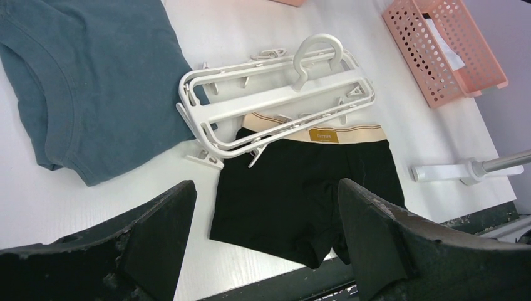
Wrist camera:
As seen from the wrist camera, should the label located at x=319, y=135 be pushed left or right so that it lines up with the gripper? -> left
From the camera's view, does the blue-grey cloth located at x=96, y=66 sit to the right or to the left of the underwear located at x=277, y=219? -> left
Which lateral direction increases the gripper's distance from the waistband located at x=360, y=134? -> left
